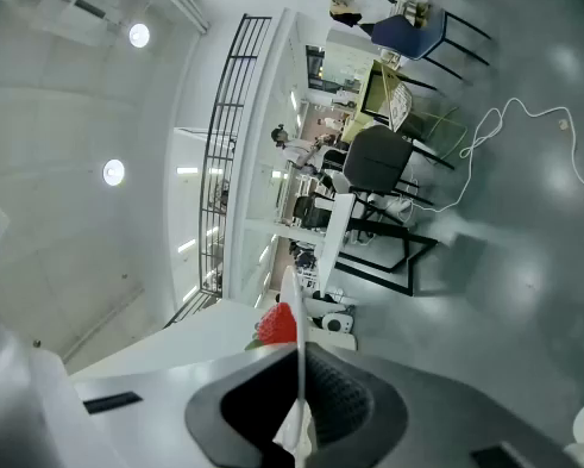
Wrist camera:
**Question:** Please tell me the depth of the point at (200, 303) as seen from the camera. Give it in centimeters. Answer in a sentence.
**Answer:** Seen from the camera, the point at (200, 303) lies at a depth of 499.4 centimeters.

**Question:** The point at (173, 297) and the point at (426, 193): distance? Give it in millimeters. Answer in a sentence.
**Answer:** The distance separating the point at (173, 297) and the point at (426, 193) is roughly 7722 millimeters.

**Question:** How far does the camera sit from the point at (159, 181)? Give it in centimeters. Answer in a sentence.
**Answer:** The camera sees the point at (159, 181) at a depth of 445.4 centimeters.

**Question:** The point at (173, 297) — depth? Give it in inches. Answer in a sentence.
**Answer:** The camera is separated from the point at (173, 297) by 230.5 inches.

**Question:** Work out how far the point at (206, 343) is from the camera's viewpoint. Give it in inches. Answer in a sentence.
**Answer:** Relative to the camera, the point at (206, 343) sits at a depth of 74.9 inches.

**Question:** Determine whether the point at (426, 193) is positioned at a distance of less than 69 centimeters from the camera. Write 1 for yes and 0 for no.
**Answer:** 0

